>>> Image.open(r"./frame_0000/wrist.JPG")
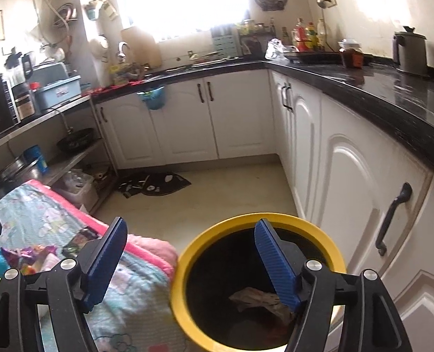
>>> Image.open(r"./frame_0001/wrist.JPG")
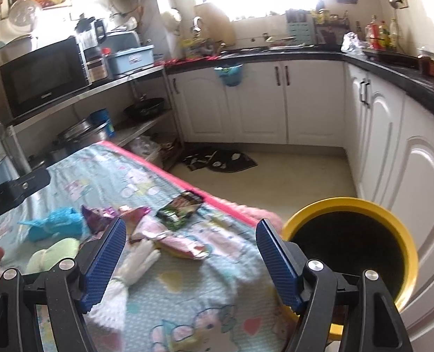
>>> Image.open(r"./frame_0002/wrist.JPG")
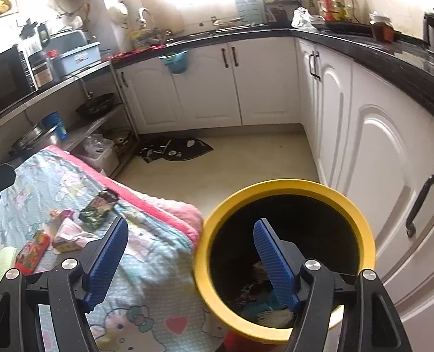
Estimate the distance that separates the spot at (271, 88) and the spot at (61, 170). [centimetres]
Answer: 123.2
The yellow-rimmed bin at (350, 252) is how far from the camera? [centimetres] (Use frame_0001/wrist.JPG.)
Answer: 38.9
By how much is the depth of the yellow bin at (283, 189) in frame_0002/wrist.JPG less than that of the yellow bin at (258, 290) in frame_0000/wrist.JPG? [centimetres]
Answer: 7.8
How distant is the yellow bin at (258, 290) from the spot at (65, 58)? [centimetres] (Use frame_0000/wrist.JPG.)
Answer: 206.1
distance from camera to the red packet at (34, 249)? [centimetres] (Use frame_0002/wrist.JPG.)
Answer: 23.6
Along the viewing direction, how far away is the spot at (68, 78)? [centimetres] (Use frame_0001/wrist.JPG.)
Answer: 70.1
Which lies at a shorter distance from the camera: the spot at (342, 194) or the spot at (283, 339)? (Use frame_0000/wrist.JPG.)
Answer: spot at (283, 339)
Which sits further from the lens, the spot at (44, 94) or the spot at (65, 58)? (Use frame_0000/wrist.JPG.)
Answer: spot at (65, 58)
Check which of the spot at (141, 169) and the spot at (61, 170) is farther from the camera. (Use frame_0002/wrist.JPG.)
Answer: spot at (141, 169)
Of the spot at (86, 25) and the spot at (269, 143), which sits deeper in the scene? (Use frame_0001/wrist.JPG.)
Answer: spot at (269, 143)
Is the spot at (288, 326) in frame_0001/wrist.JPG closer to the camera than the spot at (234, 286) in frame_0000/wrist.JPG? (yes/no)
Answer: Yes
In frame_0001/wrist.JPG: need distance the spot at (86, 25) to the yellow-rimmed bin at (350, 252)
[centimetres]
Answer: 150.4
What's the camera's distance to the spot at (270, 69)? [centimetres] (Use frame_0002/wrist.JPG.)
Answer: 117.5
